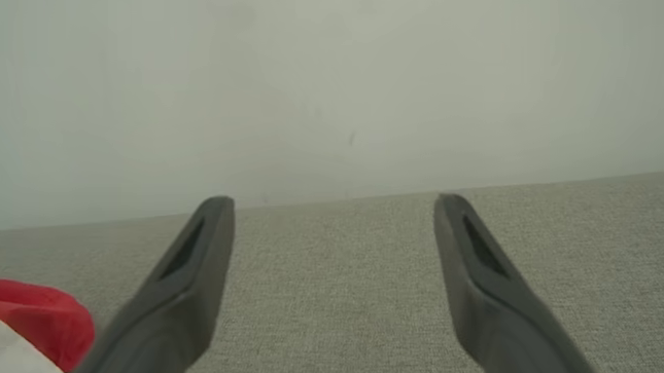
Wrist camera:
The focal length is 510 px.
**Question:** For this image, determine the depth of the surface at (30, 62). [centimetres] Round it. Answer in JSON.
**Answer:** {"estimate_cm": 55}

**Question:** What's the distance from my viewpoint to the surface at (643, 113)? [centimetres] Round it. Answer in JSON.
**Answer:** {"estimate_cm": 47}

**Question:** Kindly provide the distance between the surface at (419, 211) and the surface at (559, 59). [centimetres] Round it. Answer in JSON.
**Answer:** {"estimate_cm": 22}

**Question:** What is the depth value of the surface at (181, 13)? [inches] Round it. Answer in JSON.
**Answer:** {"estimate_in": 20}

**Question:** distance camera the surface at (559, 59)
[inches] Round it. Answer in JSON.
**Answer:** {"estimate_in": 18}

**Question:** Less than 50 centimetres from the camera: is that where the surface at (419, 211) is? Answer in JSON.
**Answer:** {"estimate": true}

